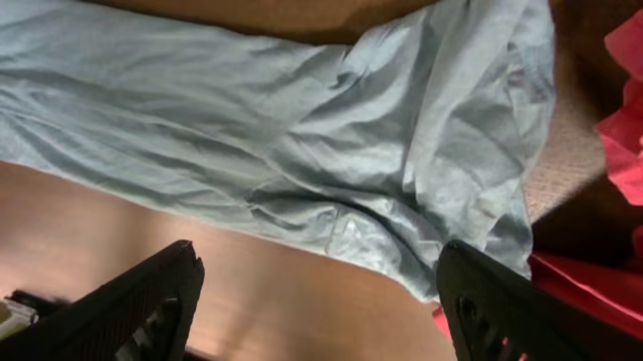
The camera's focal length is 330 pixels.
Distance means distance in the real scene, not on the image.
**Question:** What's the distance between the point at (332, 33) and the point at (56, 112)? Use a full sentence.
**Answer:** A string stretched from the point at (332, 33) to the point at (56, 112) would measure 0.337 m.

**Question:** What's the distance between the point at (118, 128) and the point at (345, 269)? Use a full sentence.
**Answer:** A string stretched from the point at (118, 128) to the point at (345, 269) would measure 0.281 m.

**Question:** What's the distance between the point at (121, 142) and the point at (65, 296)? Use a full sentence.
**Answer:** A string stretched from the point at (121, 142) to the point at (65, 296) would measure 0.410 m.

